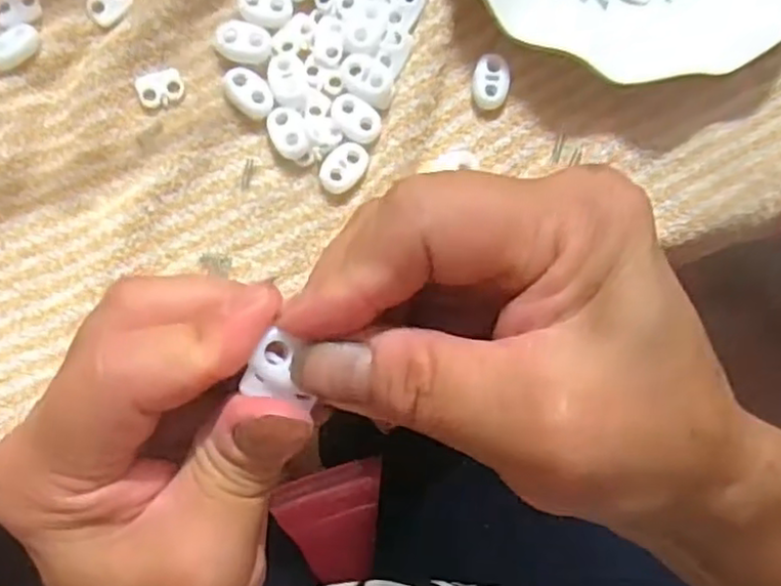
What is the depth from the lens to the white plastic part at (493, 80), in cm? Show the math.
Opposite edges: (492, 53), (488, 113)
Real span across the view ≈ 2.6 cm
Span in pixels = √((492 − 488)² + (113 − 53)²) = 60 px
Focal length ≈ 690 px
Depth = focal length × real span ÷ span in pixels = 690 × 2.6 ÷ 60 = 29.9 cm
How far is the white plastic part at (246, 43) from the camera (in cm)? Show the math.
Opposite edges: (214, 43), (272, 43)
Real span across the view ≈ 2.4 cm
Span in pixels = 272 − 214 = 58 px
Depth = focal length × real span ÷ span in pixels = 690 × 2.4 ÷ 58 = 28.6 cm
